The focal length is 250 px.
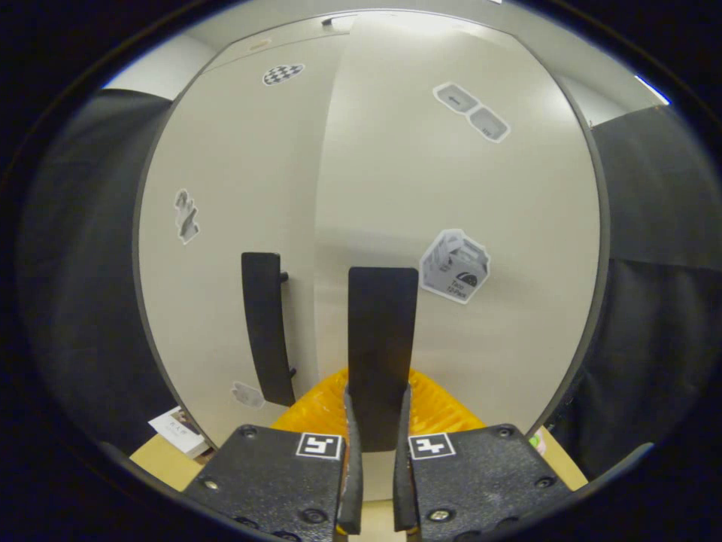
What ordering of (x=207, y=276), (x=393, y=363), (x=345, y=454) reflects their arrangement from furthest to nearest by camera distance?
1. (x=207, y=276)
2. (x=393, y=363)
3. (x=345, y=454)

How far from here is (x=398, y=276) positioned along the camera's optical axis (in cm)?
11.2

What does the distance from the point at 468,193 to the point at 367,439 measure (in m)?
0.186

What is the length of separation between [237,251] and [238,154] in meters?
0.109

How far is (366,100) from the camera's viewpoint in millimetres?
127

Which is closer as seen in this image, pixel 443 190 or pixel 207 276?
pixel 443 190

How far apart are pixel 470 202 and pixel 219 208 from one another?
0.217m

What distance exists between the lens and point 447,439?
6.0cm

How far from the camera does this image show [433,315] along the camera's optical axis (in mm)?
145

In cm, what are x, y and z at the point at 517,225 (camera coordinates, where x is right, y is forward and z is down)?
(10.2, 13.2, -3.5)

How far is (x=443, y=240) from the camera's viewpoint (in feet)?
0.454

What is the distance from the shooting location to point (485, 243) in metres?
0.136

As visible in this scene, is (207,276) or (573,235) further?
(207,276)

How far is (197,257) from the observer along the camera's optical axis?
0.691ft

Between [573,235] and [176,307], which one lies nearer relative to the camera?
[573,235]

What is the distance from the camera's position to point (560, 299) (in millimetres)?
134

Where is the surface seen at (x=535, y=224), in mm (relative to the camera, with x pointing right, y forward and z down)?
(118, 130, -37)

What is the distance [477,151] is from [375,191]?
2.98 inches

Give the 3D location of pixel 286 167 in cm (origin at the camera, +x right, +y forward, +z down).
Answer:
(-6.5, 18.3, -10.1)

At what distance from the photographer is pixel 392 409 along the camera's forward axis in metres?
0.115

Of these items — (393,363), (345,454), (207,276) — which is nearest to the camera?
(345,454)

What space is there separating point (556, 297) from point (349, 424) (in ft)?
0.550

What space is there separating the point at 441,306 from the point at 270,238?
150mm
